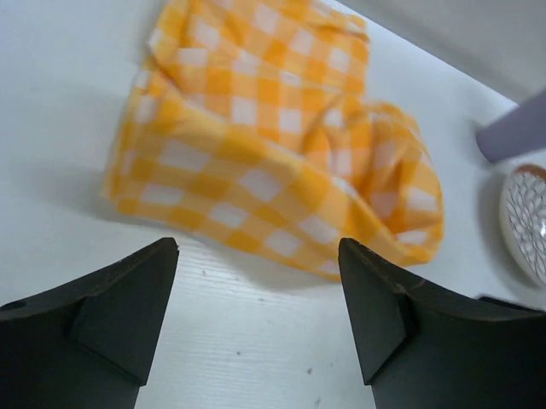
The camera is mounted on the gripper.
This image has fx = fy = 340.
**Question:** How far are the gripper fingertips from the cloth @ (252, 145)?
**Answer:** about 83 mm

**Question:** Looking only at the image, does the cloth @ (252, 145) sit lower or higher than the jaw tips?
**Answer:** higher

